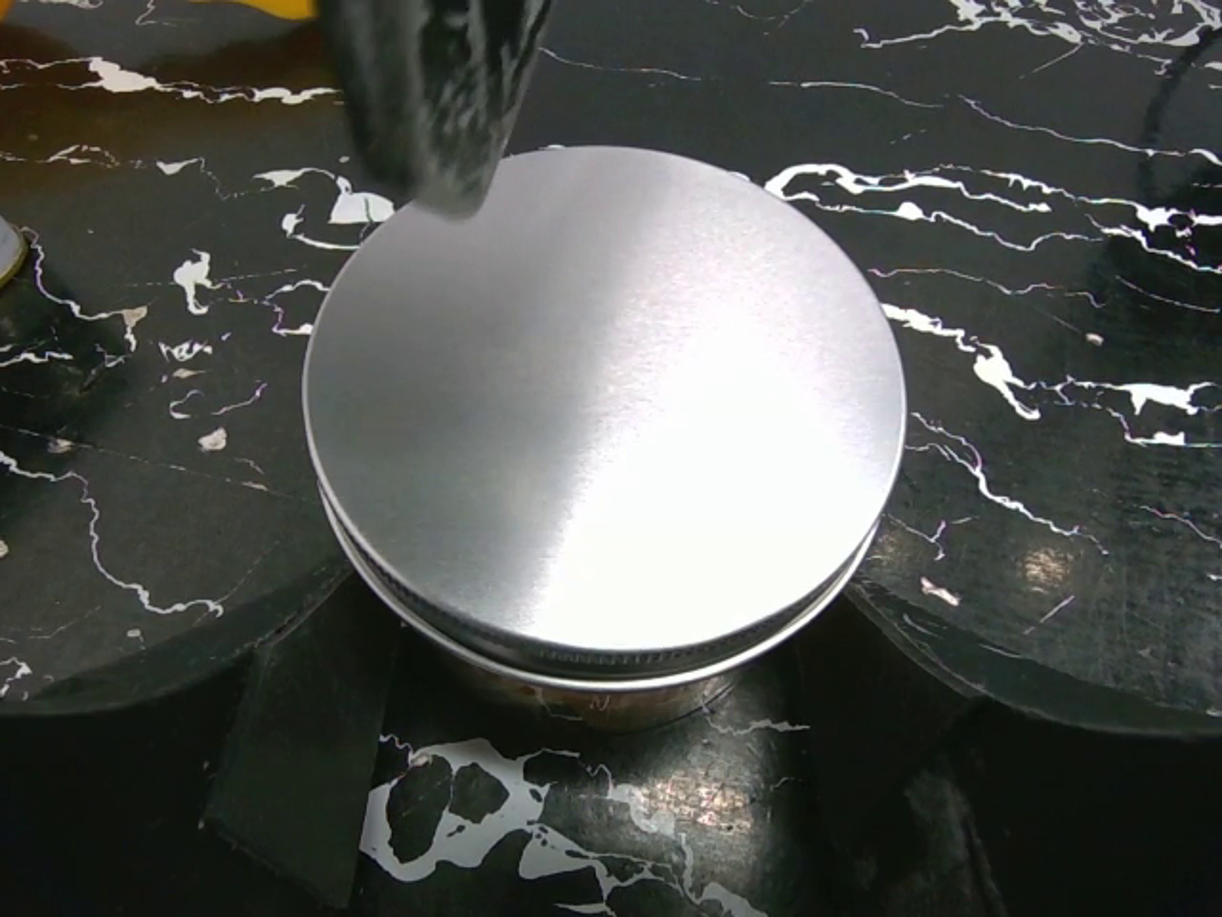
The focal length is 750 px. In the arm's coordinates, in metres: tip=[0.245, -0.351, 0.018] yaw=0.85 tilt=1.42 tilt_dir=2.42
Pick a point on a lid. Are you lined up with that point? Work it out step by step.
Lid: at (602, 402)
Going straight down, the gripper lands at: (604, 561)
Gap right in the image ≈ 0.001 m
Gap up in the image ≈ -0.004 m
Image right, in the arm's axes = (cos(yaw), sin(yaw)) = (cos(0.85), sin(0.85)) = (0.660, 0.751)
Image up, in the arm's axes = (-sin(yaw), cos(yaw)) = (-0.751, 0.660)
Move = gap right * image right + gap up * image up = 0.001 * (0.660, 0.751) + (-0.004) * (-0.751, 0.660) = (0.004, -0.002) m
Goal = tip + move = (0.245, -0.351) + (0.004, -0.002) = (0.249, -0.353) m
Distance to move = sqrt(0.004^2 + (-0.002)^2) = 0.004 m
Lined up (within 0.02 m)? 0.004 < 0.02, so yes
